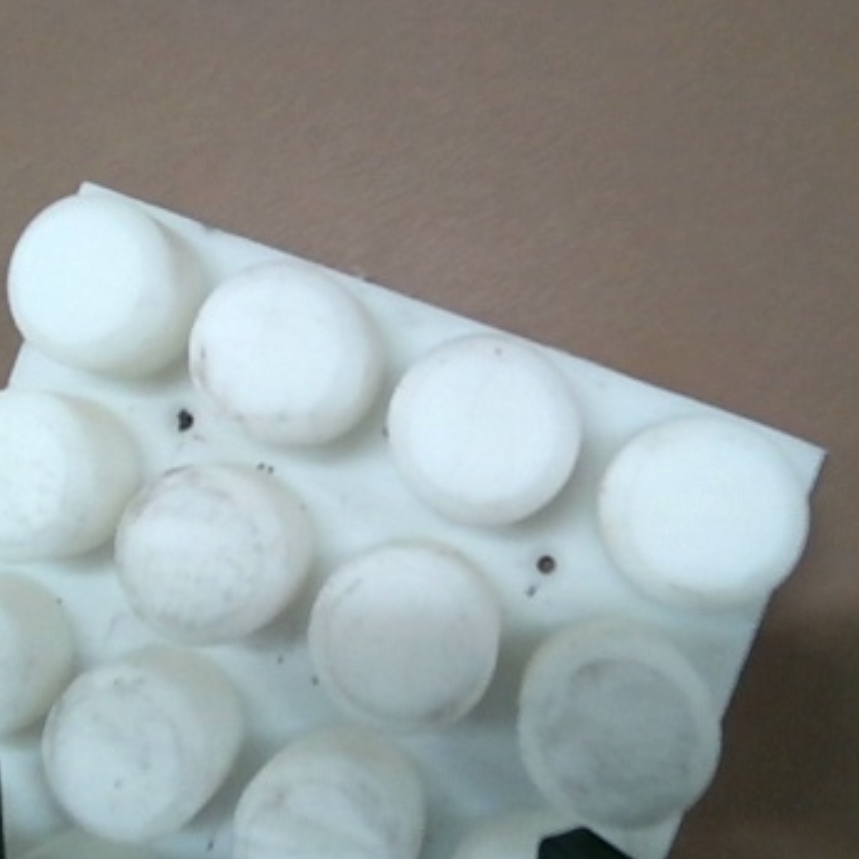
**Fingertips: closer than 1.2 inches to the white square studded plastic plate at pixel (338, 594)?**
no

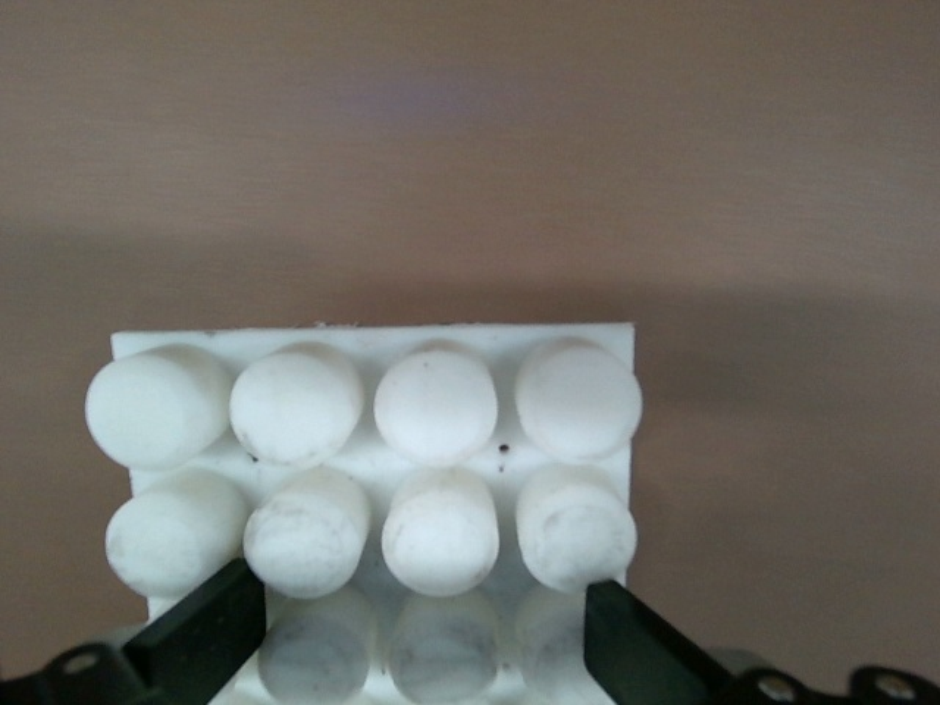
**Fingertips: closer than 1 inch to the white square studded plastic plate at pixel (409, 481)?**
no

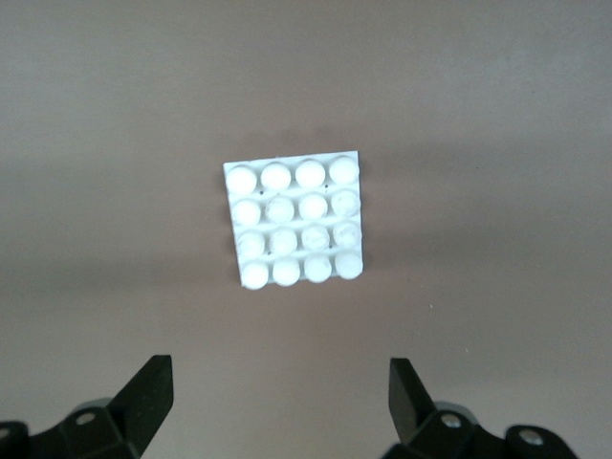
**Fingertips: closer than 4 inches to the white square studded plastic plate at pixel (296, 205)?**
no

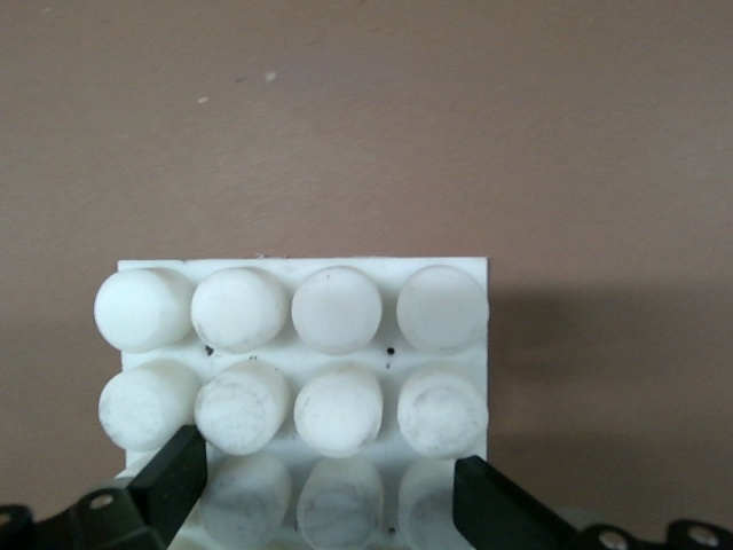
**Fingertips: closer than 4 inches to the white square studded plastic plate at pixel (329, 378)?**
yes

